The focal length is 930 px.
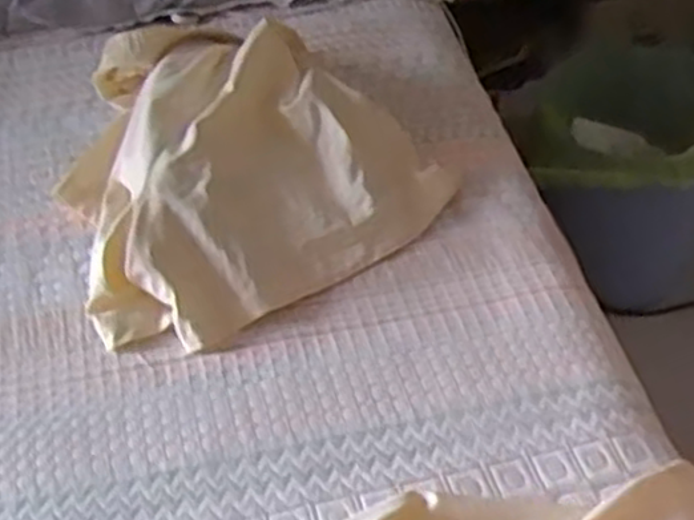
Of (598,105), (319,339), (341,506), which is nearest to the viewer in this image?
(341,506)

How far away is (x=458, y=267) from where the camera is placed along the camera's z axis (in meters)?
0.623

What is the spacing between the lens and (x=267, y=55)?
671mm

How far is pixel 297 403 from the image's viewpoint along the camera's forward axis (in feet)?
1.775

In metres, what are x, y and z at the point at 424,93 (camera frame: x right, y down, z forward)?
(0.064, -0.138, 0.770)

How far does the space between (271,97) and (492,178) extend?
0.566 feet

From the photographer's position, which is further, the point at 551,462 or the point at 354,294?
the point at 354,294

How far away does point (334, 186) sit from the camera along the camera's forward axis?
2.145 ft

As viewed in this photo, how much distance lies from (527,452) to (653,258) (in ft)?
2.632

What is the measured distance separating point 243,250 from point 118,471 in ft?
0.528

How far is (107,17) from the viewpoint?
32.06 inches

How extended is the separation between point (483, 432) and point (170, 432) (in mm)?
176

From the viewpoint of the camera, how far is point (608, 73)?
1.186 m

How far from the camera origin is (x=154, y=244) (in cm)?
57.6

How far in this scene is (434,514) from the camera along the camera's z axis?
1.539 feet

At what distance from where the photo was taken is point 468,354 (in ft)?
1.866

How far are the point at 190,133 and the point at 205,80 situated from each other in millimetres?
75

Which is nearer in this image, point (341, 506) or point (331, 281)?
point (341, 506)

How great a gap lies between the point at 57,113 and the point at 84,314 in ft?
0.736

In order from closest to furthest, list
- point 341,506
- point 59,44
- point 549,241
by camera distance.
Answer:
point 341,506 → point 549,241 → point 59,44

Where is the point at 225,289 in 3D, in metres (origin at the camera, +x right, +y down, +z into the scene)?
(-0.076, 0.018, 0.578)

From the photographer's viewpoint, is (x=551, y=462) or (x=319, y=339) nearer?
(x=551, y=462)

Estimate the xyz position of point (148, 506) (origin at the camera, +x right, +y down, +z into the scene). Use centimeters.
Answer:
(-10.6, 13.1, 49.3)
